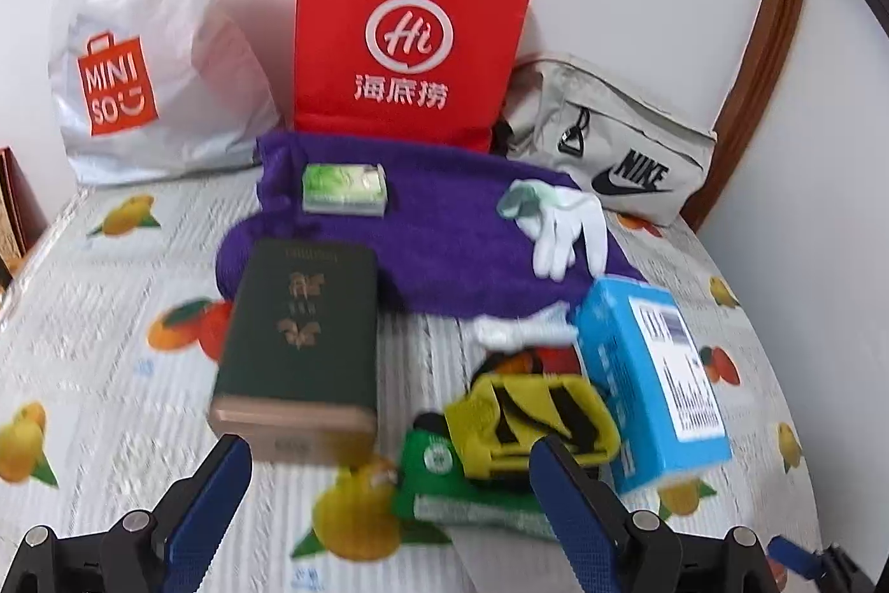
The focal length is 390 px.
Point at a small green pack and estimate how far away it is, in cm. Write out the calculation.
Position in the image: (342, 187)
Edge pixels: (301, 189), (387, 191)
Apparent size = sqrt((387 - 301)^2 + (191 - 189)^2) = 86 px
Actual size: about 7.6 cm
Depth = focal length * actual size / apparent size = 390 * 7.6 / 86 = 34.5 cm
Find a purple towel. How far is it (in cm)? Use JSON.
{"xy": [448, 222], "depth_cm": 36.3}
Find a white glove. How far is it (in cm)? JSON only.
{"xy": [562, 222], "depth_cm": 32.6}
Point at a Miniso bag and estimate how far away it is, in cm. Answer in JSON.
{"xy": [142, 57], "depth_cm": 21.7}
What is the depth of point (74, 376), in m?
0.211
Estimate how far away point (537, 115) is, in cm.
39.3
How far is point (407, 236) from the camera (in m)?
0.337
